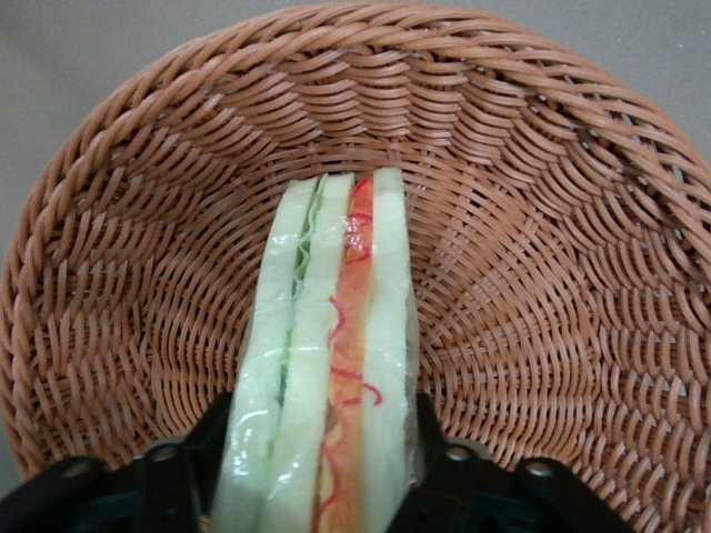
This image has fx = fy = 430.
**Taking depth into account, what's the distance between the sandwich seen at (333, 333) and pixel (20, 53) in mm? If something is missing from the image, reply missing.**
The distance is about 200 millimeters.

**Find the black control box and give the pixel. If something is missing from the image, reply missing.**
missing

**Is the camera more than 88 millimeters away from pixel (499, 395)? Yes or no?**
Yes.

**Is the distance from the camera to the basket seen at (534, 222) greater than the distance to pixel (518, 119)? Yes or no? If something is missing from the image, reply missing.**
Yes.

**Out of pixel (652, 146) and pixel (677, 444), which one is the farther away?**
Looks like pixel (677, 444).

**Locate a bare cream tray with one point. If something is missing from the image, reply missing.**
missing

